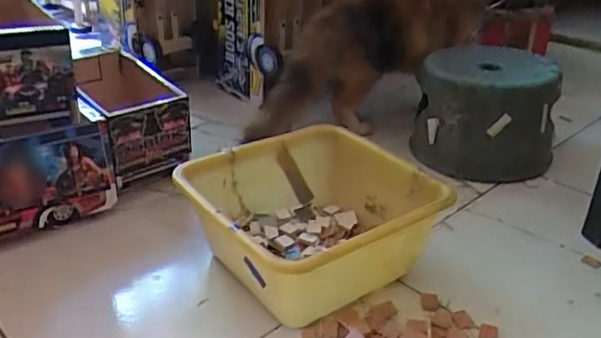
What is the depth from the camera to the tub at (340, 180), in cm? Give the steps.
Edges: (219, 261), (409, 163)
Real size parallel to the image plane ~ 27.6 cm
Size in pixels = sqrt((409 - 219)**2 + (261 - 163)**2) = 214 px
Focal length ~ 590 px
Depth = focal length * real size / size in pixels = 590 * 27.6 / 214 = 76.1 cm
